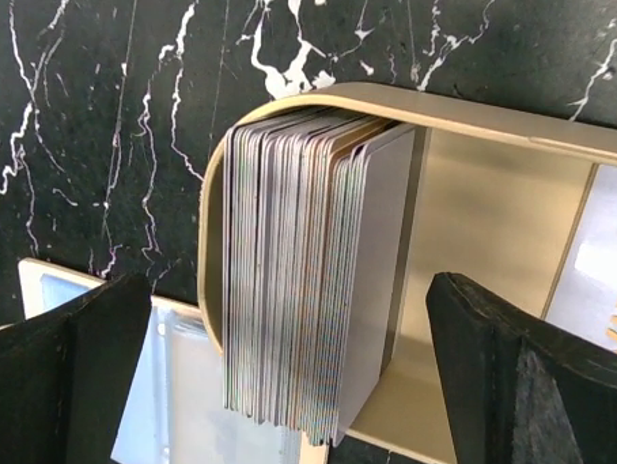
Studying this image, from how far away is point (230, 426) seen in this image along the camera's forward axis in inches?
9.16

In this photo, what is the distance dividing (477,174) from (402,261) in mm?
37

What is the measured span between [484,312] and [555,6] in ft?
0.298

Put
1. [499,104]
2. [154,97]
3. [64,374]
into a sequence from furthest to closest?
[154,97], [499,104], [64,374]

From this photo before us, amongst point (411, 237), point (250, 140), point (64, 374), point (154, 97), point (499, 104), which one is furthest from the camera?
point (154, 97)

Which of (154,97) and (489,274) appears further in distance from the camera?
(154,97)

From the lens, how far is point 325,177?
0.121m

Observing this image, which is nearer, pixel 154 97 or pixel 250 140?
pixel 250 140

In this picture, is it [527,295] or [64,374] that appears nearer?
[64,374]

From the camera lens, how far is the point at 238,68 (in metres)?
0.183

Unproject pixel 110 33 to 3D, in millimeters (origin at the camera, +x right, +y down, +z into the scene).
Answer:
(-73, -73, 196)

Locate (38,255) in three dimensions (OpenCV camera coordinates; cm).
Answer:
(-12.7, 1.1, 25.3)

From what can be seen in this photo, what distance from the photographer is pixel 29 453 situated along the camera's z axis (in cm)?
8.4

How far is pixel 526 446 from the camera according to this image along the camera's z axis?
86mm

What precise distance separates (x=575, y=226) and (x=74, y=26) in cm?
19.0

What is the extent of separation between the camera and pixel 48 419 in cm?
9.0

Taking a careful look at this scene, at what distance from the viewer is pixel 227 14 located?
17.7 cm

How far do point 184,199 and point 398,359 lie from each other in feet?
0.335

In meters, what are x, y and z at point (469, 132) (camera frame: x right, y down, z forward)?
(0.037, -0.023, 0.121)

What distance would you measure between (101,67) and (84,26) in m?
0.016

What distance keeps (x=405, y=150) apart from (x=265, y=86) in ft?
0.202

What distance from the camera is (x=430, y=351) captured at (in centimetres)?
18.9

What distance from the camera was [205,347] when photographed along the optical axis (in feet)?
0.726
